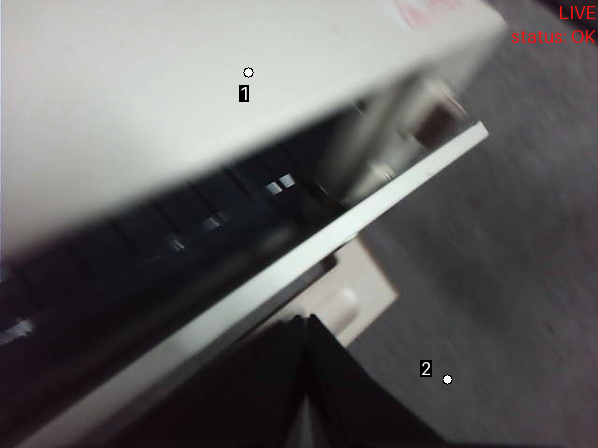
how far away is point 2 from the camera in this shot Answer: Approx. 32.7 cm.
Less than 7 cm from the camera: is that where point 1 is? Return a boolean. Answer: False
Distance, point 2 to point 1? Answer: Approx. 27.9 cm.
